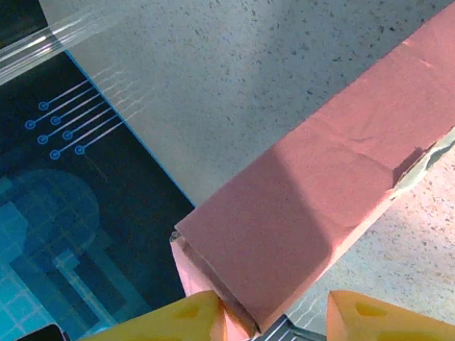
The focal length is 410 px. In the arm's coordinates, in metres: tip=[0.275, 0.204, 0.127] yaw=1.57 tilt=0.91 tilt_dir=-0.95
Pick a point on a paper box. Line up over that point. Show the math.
Paper box: at (266, 236)
Where the gripper would land: (439, 152)
Offset right in the image: about -0.011 m
Offset up in the image: about 0.013 m (as if seen from straight overhead; perspective puts the point's pixel below the landing spot)
Image right, in the arm's axes = (cos(yaw), sin(yaw)) = (cos(1.57), sin(1.57)) = (0.001, 1.000)
Image up, in the arm's axes = (-sin(yaw), cos(yaw)) = (-1.000, 0.001)
Move = offset right * image right + offset up * image up = -0.011 * (0.001, 1.000) + 0.013 * (-1.000, 0.001) = (-0.013, -0.011) m
Target = tip + move = (0.275, 0.204) + (-0.013, -0.011) = (0.262, 0.193) m
Distance to move = sqrt((-0.013)^2 + (-0.011)^2) = 0.017 m
Lined up before moving (within 0.02 m)? 0.017 < 0.02, so yes
